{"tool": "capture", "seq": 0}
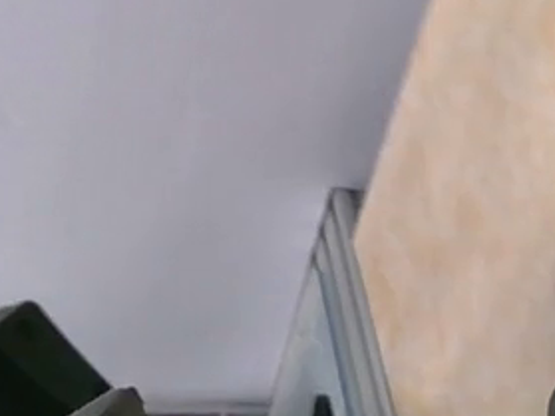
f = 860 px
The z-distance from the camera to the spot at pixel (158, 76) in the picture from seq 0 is 59.2 cm.
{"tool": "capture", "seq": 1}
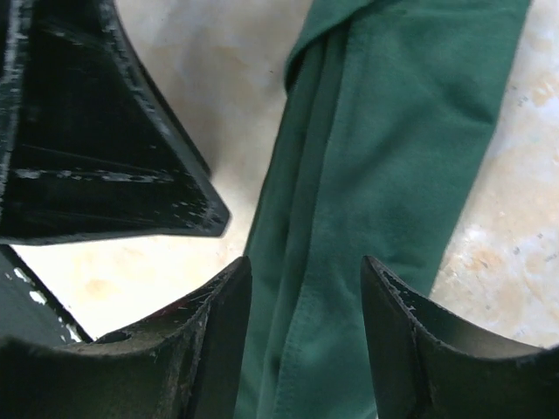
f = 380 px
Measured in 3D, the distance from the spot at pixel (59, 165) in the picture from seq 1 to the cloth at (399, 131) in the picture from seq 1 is 12.4 cm.
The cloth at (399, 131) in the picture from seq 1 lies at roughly 15.6 cm from the camera.
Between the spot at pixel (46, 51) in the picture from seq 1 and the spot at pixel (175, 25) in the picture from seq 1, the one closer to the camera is the spot at pixel (46, 51) in the picture from seq 1.
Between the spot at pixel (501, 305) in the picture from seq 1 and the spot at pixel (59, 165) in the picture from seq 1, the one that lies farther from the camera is the spot at pixel (501, 305) in the picture from seq 1.
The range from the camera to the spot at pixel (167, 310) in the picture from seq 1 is 9.5 cm.
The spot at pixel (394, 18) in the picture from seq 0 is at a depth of 57.4 cm.
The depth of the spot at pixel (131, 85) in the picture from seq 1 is 11.6 cm.
